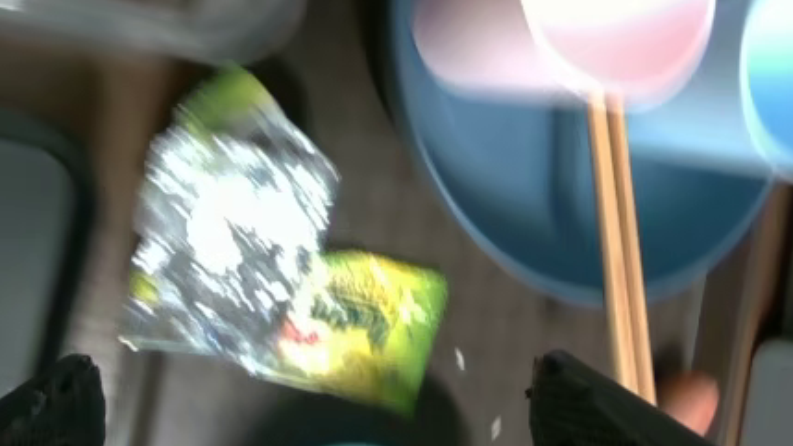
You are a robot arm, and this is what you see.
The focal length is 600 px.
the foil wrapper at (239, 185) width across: 6.4 cm.
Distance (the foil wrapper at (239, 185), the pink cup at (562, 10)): 11.4 cm.
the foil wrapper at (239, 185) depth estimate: 19.8 cm.
